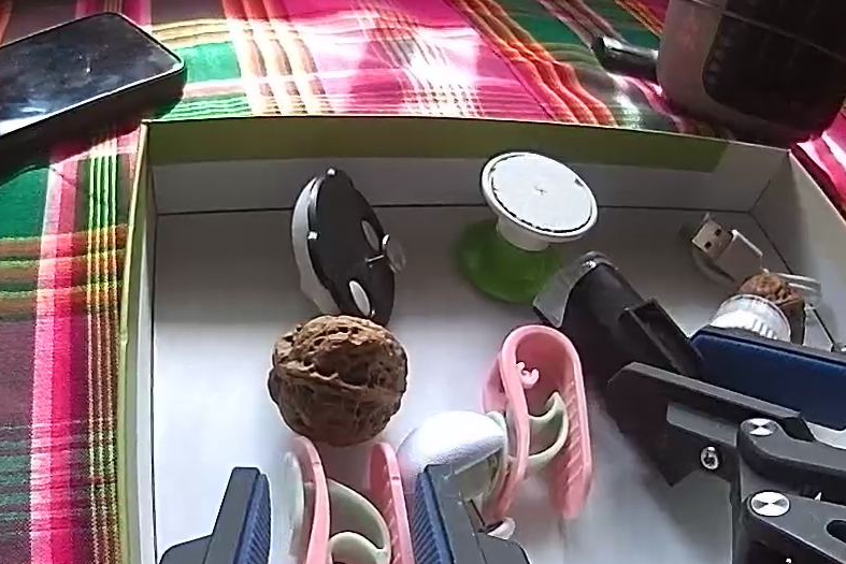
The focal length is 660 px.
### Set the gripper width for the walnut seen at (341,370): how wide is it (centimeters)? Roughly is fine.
My estimate is 3 cm.

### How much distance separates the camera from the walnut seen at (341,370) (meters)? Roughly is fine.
About 0.14 m.

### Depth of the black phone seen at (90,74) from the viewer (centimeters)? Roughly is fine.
23 cm, roughly.

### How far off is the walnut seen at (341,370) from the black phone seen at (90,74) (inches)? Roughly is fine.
About 7 in.

